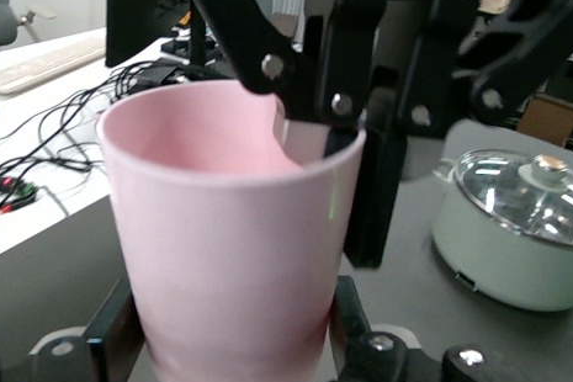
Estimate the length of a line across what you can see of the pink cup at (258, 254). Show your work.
True span ≈ 5.5 cm
Edges: (117, 226), (337, 270)
Apparent span = √((337 - 117)² + (270 - 226)²) = 224 px
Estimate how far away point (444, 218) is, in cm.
74.1
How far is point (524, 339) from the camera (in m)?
0.64
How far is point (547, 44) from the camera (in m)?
0.12
